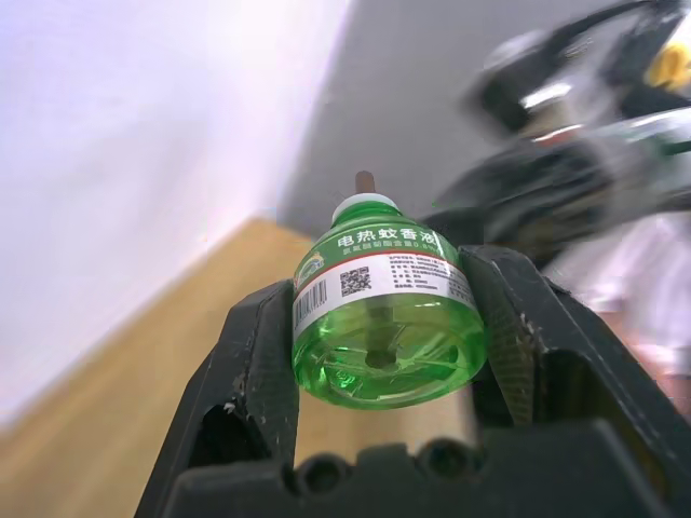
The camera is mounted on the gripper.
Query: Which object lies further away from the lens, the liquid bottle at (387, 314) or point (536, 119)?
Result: Point (536, 119).
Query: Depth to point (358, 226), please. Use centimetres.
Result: Roughly 9.5 centimetres.
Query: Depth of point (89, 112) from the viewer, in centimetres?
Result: Roughly 20.4 centimetres.
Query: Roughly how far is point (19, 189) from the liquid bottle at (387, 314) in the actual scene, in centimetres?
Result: Roughly 18.9 centimetres.
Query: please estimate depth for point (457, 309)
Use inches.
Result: Roughly 3.3 inches.
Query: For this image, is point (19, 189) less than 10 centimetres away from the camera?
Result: No.
